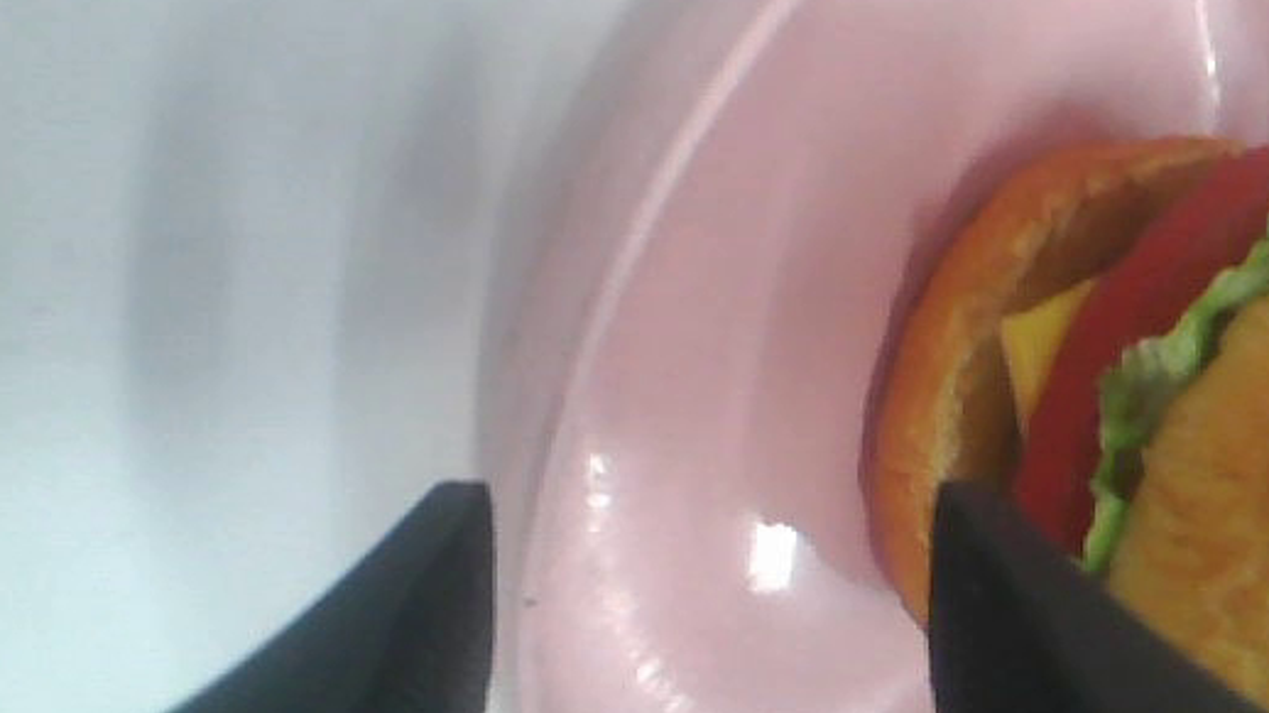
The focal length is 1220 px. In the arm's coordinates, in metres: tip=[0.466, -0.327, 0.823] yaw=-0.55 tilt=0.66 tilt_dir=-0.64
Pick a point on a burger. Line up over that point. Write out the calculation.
Burger: at (1257, 447)
Where the gripper would land: (441, 343)
Gap right in the picture ≈ 0.077 m
Gap up in the picture ≈ -0.008 m
Picture right, in the arm's axes = (cos(yaw), sin(yaw)) = (cos(-0.55), sin(-0.55)) = (0.853, -0.523)
Picture up, in the arm's axes = (-sin(yaw), cos(yaw)) = (0.523, 0.853)
Move = gap right × picture right + gap up × picture up = 0.077 × (0.853, -0.523) + (-0.008) × (0.523, 0.853) = (0.061, -0.047) m
Target = tip + move = (0.466, -0.327) + (0.061, -0.047) = (0.527, -0.374) m
Length of the move = √(0.061² + (-0.047)²) = 0.077 m
Already lined up (within 0.02 m)? 0.077 ≥ 0.02, so no
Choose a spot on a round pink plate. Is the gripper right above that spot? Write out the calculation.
Round pink plate: at (768, 199)
Where the gripper would land: (441, 343)
Gap right in the picture ≈ 0.049 m
Gap up in the picture ≈ 0.011 m
Picture right, in the arm's axes = (cos(yaw), sin(yaw)) = (cos(-0.55), sin(-0.55)) = (0.853, -0.523)
Picture up, in the arm's axes = (-sin(yaw), cos(yaw)) = (0.523, 0.853)
Move = gap right × picture right + gap up × picture up = 0.049 × (0.853, -0.523) + 0.011 × (0.523, 0.853) = (0.048, -0.016) m
Target = tip + move = (0.466, -0.327) + (0.048, -0.016) = (0.514, -0.343) m
Length of the move = √(0.048² + (-0.016)²) = 0.051 m
Lined up (within 0.02 m)? 0.051 ≥ 0.02, so no
